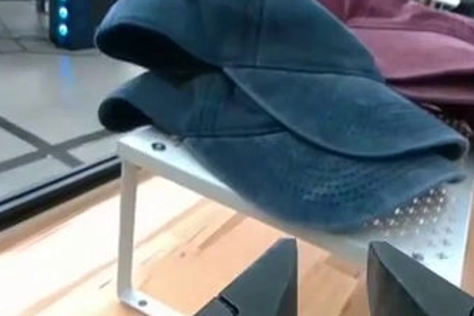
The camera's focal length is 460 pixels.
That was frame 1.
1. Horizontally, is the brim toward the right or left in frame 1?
right
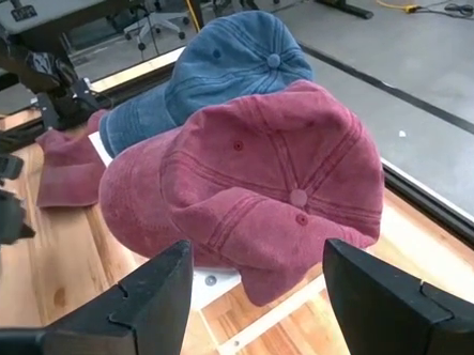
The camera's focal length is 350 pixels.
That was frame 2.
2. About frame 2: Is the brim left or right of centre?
left
